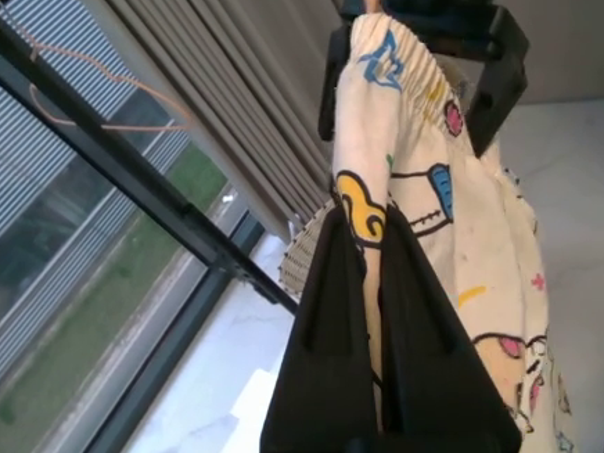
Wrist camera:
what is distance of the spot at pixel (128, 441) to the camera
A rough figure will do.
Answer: 1.5 metres
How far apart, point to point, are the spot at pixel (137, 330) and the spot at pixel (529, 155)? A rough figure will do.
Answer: 1.4 metres
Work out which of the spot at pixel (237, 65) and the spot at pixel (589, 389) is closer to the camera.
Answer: the spot at pixel (589, 389)
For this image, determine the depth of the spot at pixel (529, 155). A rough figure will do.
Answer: 1.4 metres
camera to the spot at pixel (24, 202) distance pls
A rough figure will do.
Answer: 1.2 metres
